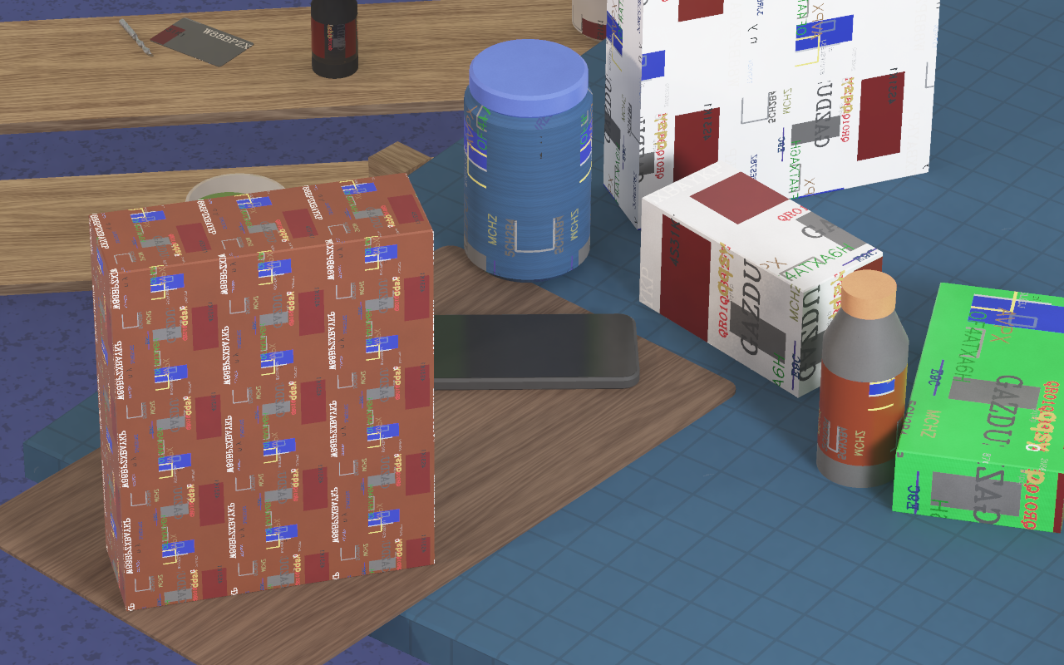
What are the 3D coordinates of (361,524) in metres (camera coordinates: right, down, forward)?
(-0.092, 0.103, 2.468)

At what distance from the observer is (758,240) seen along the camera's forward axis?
263.8 centimetres

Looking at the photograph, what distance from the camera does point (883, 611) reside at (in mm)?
2469

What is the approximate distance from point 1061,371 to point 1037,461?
0.091 m

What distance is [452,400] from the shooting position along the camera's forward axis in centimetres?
262.7

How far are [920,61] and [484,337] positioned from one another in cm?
33.7

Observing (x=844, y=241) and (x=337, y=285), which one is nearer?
(x=337, y=285)

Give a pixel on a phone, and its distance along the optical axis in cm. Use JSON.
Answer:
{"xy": [535, 352], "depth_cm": 265.4}

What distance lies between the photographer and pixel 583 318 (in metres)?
2.683

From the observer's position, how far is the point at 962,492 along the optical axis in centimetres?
252.7

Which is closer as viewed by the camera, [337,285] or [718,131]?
[337,285]

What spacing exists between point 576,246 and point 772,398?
16.8 centimetres

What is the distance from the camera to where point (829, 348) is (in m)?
2.527

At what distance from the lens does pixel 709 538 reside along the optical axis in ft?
8.275

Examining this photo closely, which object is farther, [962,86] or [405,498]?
[962,86]

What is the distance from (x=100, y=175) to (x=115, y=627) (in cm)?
71.4

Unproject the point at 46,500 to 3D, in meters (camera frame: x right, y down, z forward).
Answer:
(-0.268, 0.093, 2.542)

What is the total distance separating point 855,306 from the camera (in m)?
2.509
